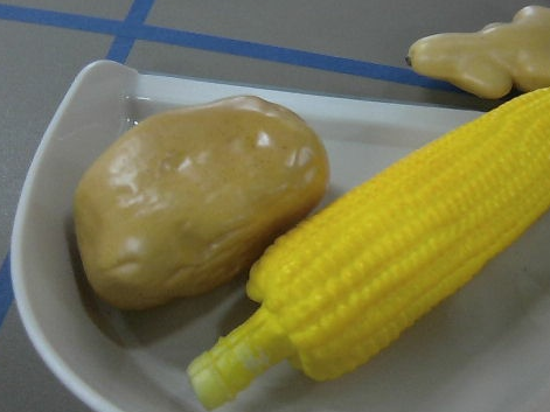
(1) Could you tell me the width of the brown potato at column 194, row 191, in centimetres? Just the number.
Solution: 9
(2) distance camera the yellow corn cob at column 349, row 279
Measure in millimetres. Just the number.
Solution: 166
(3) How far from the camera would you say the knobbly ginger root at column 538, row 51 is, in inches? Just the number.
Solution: 10
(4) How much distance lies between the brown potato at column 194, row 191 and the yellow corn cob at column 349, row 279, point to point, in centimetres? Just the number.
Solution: 6
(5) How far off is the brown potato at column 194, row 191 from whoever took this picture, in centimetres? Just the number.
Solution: 17
